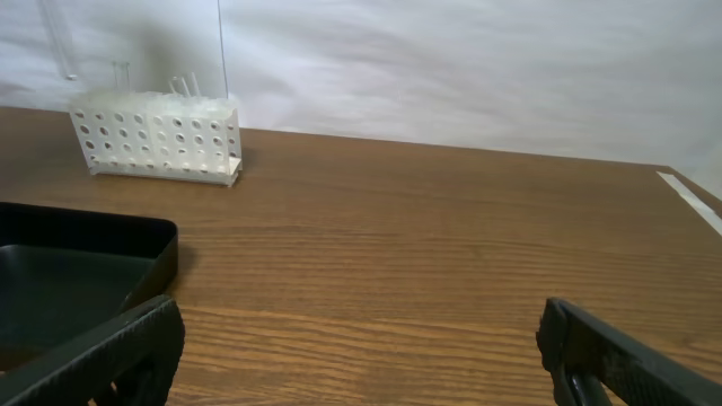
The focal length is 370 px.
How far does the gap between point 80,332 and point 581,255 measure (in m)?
0.48

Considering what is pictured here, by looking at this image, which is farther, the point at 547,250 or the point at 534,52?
the point at 534,52

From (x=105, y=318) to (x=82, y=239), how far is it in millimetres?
96

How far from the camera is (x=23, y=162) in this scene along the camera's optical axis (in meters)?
0.47

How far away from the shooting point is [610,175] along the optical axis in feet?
1.96

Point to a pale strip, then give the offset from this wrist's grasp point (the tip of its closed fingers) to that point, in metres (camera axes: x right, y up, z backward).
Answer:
(692,197), offset (0.502, 0.044, -0.454)

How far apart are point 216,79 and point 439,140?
0.38 meters

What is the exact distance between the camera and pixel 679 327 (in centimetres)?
33.5

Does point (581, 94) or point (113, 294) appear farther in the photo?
point (581, 94)

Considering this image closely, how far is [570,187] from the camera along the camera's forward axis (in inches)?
21.52

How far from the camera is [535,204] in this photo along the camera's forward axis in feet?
1.63

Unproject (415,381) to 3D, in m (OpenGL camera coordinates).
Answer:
(0.041, -0.127, -0.267)

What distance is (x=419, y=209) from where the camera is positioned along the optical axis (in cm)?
45.9

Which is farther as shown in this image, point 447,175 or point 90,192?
point 447,175

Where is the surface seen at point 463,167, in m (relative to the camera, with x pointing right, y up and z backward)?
(0.161, 0.061, -0.572)

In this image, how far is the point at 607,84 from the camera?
0.57m

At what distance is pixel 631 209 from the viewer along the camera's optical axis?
0.51 metres

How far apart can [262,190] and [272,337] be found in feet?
0.73
